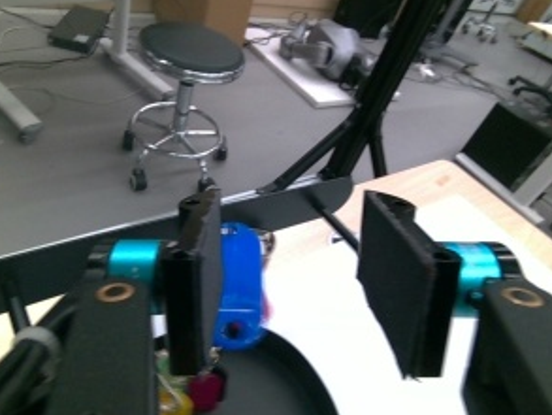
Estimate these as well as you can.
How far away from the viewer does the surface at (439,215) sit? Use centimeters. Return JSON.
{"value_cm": 56.7}

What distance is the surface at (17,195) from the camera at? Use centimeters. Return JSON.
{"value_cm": 117.3}

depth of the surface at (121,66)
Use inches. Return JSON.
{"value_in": 72.1}

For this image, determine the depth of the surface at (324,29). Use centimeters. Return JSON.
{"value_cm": 227.3}

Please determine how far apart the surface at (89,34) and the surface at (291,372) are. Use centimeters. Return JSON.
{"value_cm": 206.1}

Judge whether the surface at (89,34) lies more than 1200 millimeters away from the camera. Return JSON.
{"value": true}

